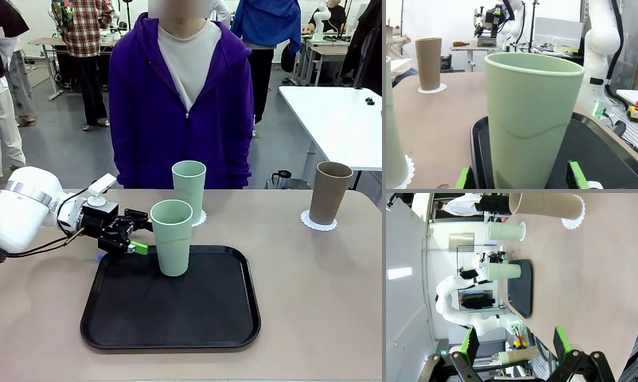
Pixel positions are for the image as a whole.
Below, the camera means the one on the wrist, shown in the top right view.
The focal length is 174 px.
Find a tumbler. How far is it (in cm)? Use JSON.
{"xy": [533, 130], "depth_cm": 12.9}
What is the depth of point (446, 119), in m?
0.341
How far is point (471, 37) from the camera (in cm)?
272.9
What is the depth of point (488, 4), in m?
2.595
